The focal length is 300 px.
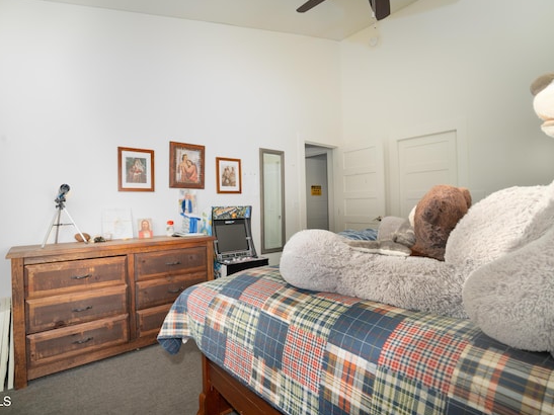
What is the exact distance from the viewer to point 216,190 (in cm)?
326

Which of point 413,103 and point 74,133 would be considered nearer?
point 74,133

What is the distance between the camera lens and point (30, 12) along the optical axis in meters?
2.26

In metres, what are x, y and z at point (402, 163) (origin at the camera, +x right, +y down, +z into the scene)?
(1.63, -0.58, 4.01)

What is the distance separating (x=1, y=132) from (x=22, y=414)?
6.23 ft

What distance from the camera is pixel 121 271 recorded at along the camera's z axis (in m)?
2.18

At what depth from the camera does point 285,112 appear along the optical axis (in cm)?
390

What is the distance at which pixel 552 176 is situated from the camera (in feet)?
9.41

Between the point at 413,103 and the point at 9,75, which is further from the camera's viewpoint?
the point at 413,103

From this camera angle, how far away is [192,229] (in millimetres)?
2882

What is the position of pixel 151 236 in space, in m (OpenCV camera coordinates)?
(-1.15, 0.26, 2.69)

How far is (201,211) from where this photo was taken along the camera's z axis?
124 inches

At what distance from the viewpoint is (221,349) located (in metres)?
1.15

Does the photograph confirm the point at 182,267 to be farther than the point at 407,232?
Yes

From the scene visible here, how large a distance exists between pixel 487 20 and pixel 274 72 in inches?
91.3

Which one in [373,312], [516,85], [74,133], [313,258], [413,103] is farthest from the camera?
[413,103]

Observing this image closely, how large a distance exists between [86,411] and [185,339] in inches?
30.7

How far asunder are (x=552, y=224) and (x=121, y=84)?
120 inches

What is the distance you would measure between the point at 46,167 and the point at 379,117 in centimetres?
385

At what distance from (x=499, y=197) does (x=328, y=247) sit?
0.49m

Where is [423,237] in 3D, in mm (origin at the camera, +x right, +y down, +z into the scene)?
(469, 95, 992)

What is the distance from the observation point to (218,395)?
56.8 inches

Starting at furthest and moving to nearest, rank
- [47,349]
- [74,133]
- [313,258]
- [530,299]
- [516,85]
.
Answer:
[516,85], [74,133], [47,349], [313,258], [530,299]
